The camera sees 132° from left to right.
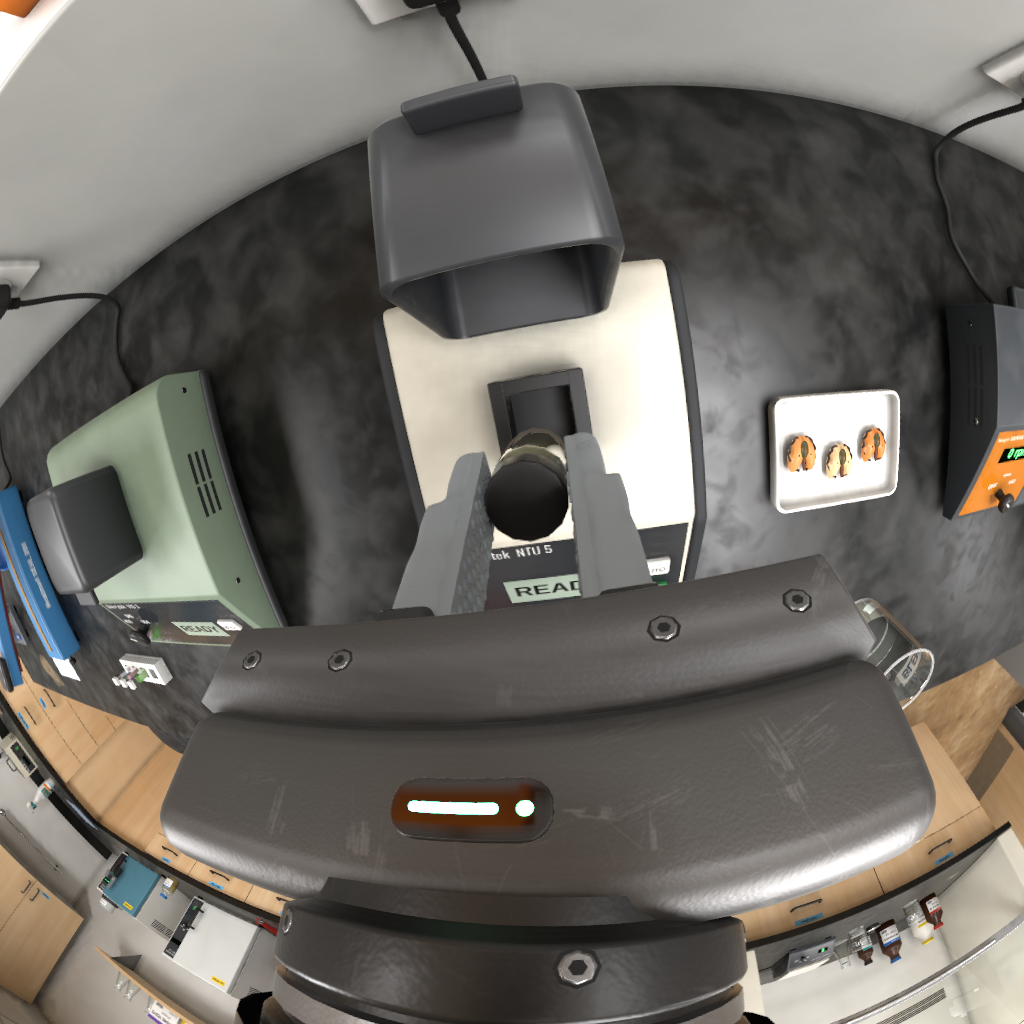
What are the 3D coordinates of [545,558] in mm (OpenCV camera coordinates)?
(21, 30, 282)

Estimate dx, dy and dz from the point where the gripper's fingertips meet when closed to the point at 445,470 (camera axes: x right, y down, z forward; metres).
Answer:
(-0.045, -0.009, 0.106)

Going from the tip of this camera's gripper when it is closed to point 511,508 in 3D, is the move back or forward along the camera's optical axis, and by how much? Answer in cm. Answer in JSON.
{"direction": "back", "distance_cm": 2.3}

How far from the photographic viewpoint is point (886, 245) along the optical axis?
227 mm

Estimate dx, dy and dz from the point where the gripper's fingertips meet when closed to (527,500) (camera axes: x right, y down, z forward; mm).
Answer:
(-2, 12, -24)

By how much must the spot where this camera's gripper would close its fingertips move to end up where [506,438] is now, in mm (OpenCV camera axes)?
(-9, -22, 70)

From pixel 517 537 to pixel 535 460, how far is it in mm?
24

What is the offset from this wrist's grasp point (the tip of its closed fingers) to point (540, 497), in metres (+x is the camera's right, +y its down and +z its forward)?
(0.002, 0.011, -0.025)

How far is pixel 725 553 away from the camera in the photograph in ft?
1.094

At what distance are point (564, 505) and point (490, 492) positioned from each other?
22 millimetres

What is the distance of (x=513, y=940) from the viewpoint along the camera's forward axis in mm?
25

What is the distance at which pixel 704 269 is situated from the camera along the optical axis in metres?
0.264

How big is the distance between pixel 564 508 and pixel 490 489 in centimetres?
2.2

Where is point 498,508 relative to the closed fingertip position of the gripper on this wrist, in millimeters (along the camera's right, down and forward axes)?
(-10, 14, -22)

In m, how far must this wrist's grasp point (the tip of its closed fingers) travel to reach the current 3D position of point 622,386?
0.109

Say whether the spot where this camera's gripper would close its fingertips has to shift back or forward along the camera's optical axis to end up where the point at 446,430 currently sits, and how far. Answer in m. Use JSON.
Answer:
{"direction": "forward", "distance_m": 0.098}

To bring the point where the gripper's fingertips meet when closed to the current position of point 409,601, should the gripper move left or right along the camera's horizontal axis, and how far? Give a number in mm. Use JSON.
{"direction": "left", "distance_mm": 28}

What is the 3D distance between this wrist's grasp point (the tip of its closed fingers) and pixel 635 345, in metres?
0.119

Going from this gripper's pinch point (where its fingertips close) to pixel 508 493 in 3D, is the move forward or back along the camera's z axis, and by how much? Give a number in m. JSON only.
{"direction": "back", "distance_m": 0.024}

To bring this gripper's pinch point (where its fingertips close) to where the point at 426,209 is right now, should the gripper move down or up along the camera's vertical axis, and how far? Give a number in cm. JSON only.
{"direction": "up", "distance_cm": 8.5}
